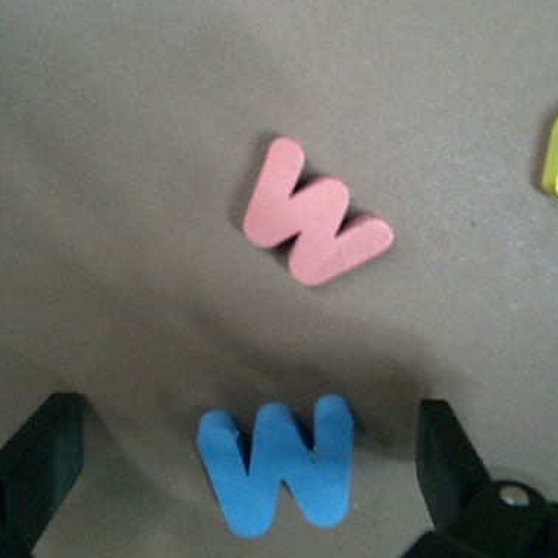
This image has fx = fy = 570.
Across and up/down, how far is the red W-shaped letter at (281, 212) from where the TCP is pointing? Answer: 0.9 centimetres right; 6.5 centimetres up.
